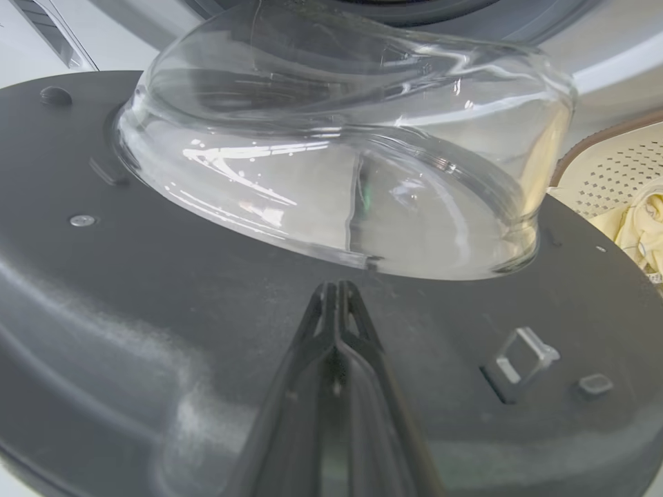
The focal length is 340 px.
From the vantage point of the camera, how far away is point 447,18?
1.063ft

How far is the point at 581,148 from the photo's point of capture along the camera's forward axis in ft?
1.309

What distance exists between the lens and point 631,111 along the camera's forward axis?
1.036 feet

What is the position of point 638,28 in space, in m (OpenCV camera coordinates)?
(0.222, -0.159, 0.232)

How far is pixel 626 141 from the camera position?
1.183ft

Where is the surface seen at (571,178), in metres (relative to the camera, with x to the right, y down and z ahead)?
(0.299, -0.087, 0.416)

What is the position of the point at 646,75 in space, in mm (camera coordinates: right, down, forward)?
(264, -146, 271)

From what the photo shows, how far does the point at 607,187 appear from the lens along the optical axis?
413 millimetres

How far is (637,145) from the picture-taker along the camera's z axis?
0.357 m

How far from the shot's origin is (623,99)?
304mm

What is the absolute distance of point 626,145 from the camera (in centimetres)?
36.5

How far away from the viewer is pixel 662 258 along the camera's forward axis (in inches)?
13.81
